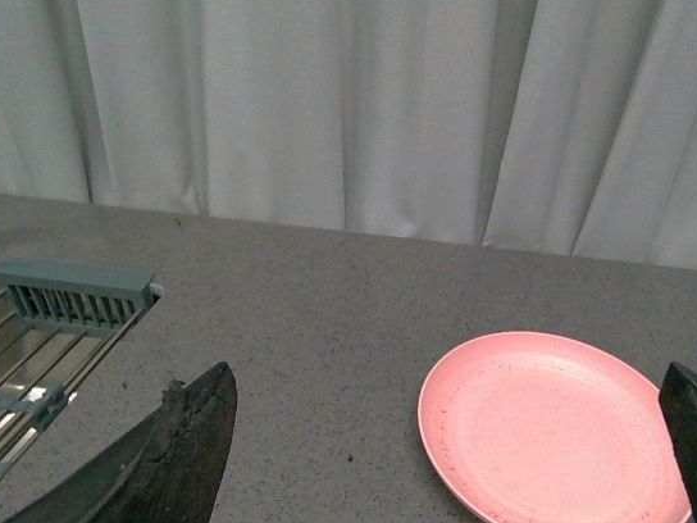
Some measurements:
What is the lateral distance, with direction, from the gripper tips to the plate at (557, 439)? Tell me briefly.
Answer: Something like 5.2in to the right.
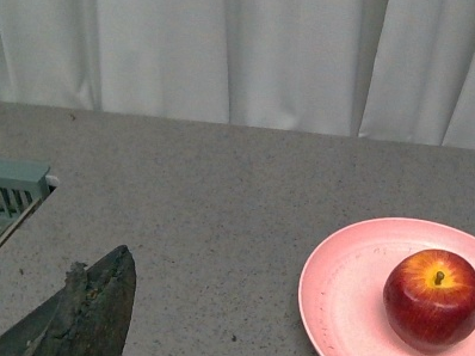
What is the lateral distance, with direction, from the gripper tips to the apple at (435, 299)? Tell me briefly.
Answer: Something like 4.3in to the right.
